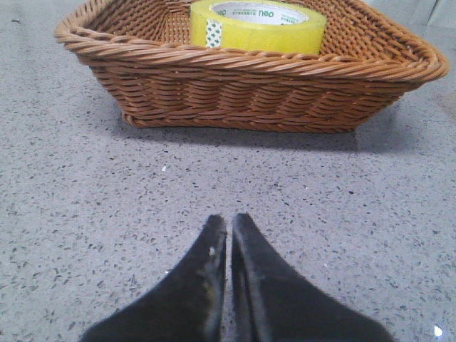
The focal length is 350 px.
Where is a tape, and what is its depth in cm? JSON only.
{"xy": [216, 24], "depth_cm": 25.7}
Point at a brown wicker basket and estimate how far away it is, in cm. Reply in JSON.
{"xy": [165, 81], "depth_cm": 21.5}
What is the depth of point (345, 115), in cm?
24.6
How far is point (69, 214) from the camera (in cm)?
17.9
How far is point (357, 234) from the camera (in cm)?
18.5
